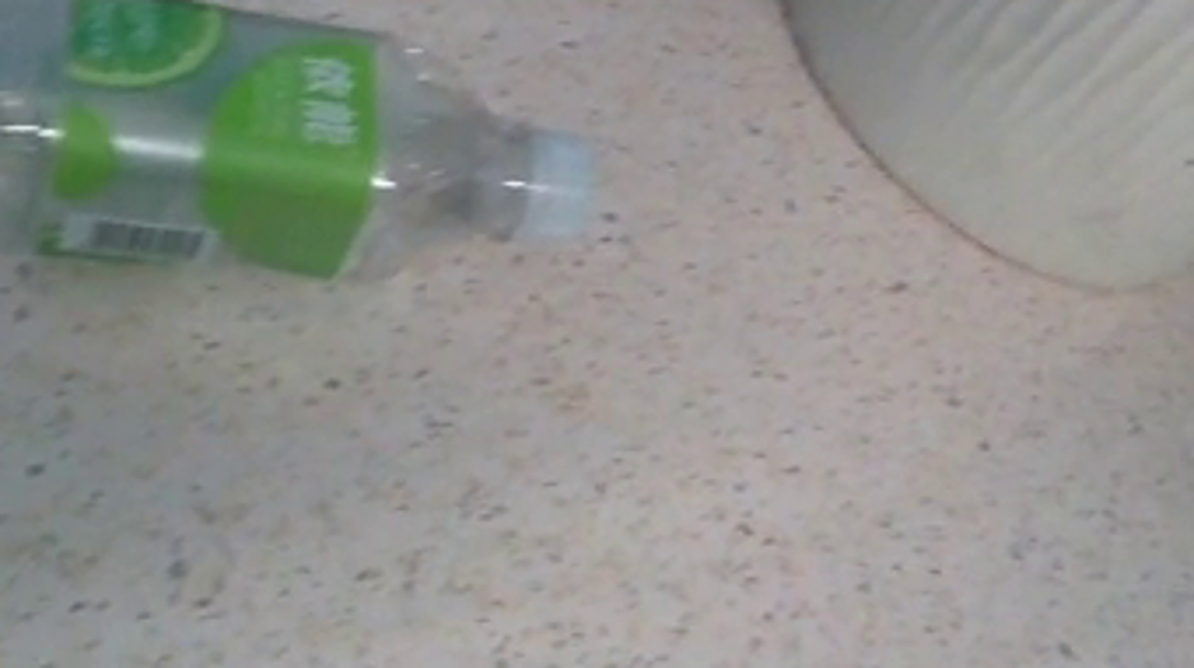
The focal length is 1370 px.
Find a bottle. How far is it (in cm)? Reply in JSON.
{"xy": [127, 124], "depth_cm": 30.0}
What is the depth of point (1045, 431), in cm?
46.1
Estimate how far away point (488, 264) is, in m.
0.395
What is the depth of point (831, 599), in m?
0.385
